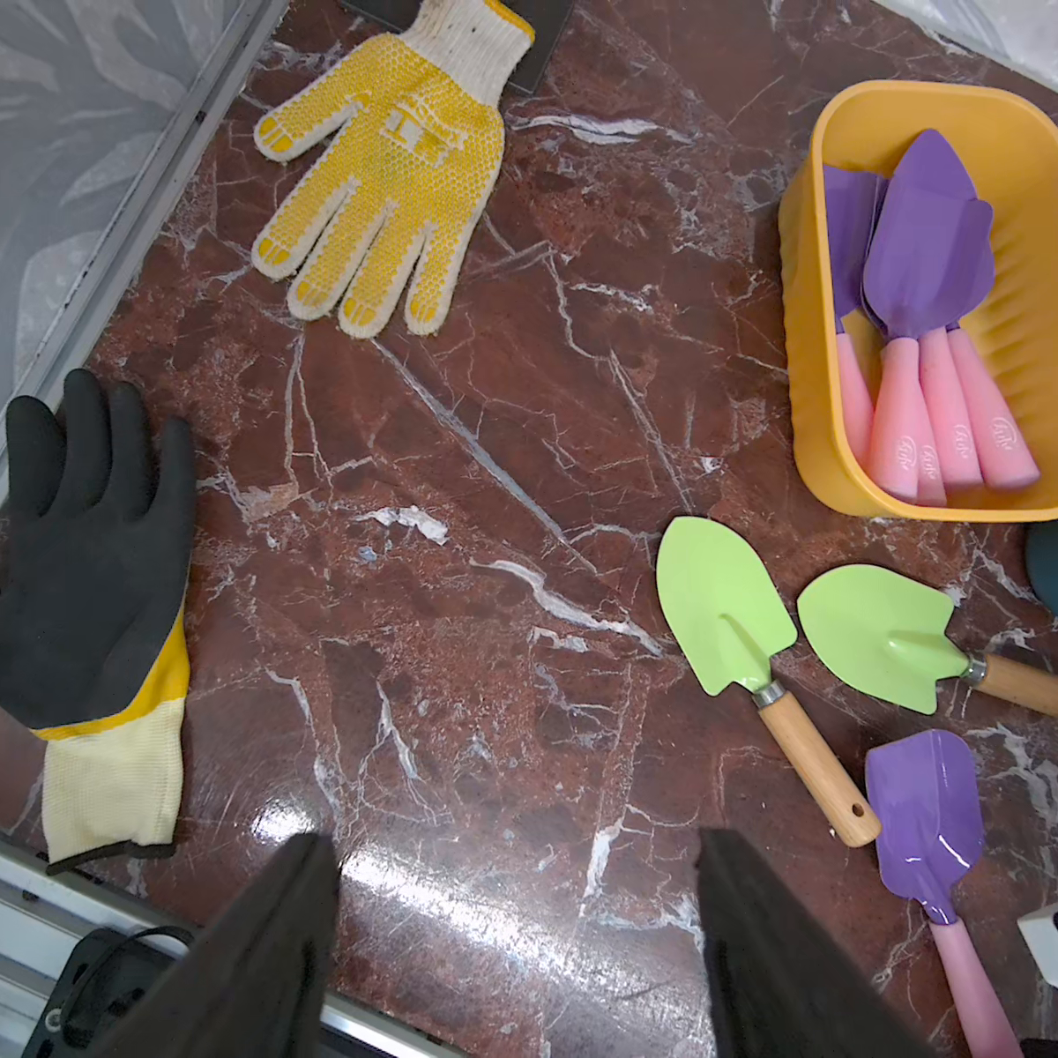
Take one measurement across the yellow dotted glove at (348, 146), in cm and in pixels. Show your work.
Real size ≈ 15.2 cm
Edges: (259, 123), (492, 185)
Size in pixels = √((492 - 259)² + (185 - 123)²) = 241 px
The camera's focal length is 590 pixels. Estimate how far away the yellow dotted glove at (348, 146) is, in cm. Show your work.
Distance = focal length × real size / size in pixels = 590 × 15.2 / 241 = 37.2 cm
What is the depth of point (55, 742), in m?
0.316
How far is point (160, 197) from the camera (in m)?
0.378
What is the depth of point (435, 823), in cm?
33.6
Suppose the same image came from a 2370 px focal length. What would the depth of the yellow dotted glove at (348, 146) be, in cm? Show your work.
Distance = focal length × real size / size in pixels = 2370 × 15.2 / 241 = 149.5 cm
